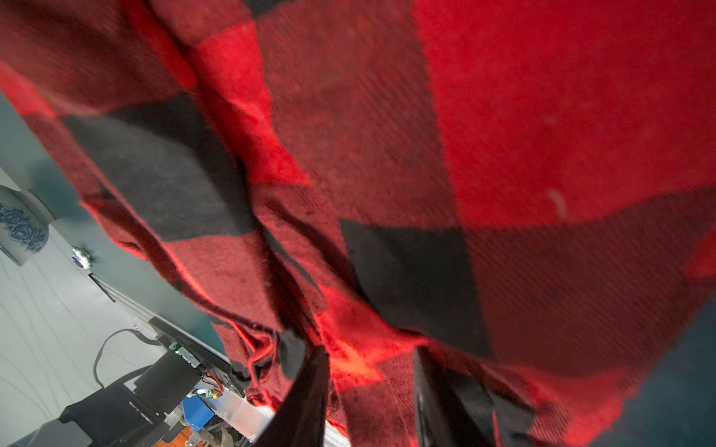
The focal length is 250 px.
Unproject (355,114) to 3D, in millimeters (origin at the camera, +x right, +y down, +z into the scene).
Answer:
(-2, -20, 52)

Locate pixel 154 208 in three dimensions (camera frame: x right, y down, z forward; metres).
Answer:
(-0.067, -0.002, 0.080)

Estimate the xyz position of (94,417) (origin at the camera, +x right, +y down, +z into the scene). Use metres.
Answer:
(-0.288, 0.201, 0.268)

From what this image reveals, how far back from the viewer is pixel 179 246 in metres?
0.09

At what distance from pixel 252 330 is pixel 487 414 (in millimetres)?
106

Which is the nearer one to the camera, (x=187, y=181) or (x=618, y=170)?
(x=618, y=170)

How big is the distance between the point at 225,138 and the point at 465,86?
2.46 inches

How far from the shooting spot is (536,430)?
0.08 m

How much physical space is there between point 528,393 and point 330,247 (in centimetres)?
7.5

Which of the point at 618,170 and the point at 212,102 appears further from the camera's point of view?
the point at 212,102

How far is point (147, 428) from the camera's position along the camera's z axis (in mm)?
296

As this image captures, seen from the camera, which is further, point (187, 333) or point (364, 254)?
point (187, 333)

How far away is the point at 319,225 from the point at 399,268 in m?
0.03

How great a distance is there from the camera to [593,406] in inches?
2.91

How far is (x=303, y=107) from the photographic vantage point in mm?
56

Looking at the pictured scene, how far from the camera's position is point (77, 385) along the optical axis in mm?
511

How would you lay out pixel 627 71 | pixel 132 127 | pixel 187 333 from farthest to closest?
pixel 187 333 > pixel 132 127 > pixel 627 71

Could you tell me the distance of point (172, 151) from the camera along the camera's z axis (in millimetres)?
64

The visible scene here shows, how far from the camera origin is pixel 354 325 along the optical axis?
91 millimetres

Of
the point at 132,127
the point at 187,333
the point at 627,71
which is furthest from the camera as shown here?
the point at 187,333

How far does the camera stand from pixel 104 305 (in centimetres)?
53.0

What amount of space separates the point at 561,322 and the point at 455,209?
39mm

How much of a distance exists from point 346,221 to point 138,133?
55 millimetres
